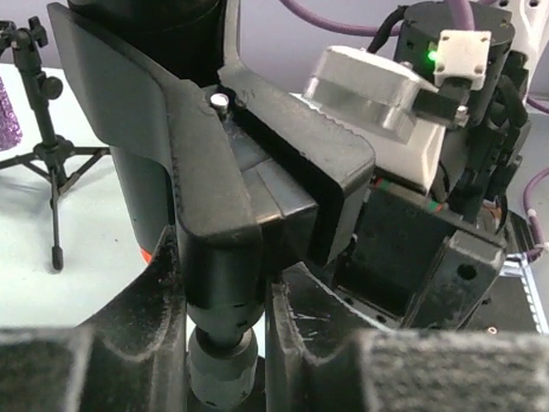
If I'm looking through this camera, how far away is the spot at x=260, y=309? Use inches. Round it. 3 inches
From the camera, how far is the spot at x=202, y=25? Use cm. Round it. 12 centimetres
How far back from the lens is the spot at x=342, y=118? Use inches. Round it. 8 inches
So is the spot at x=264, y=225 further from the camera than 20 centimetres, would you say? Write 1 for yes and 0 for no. 0
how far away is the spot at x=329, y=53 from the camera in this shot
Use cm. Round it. 20 centimetres
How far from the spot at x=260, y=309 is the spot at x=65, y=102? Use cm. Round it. 70 centimetres
